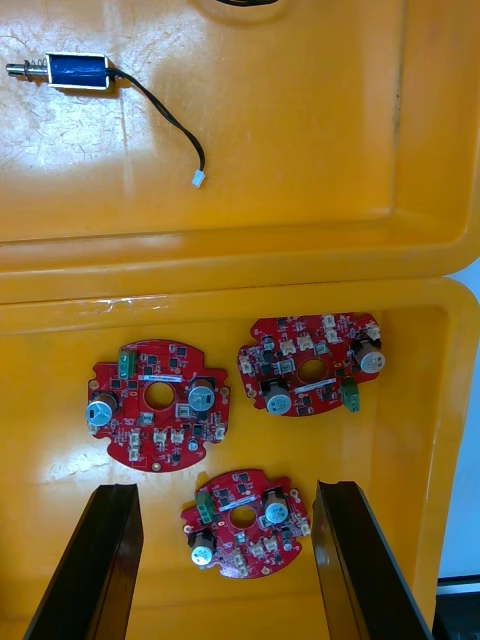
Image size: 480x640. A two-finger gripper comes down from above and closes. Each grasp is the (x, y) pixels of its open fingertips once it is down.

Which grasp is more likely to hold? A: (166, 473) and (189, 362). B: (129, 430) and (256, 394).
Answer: A

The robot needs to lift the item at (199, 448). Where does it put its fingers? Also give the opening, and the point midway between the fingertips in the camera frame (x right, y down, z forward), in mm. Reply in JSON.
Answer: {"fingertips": [[184, 351], [198, 467]], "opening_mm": 89, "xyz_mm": [-26, 68, 262]}

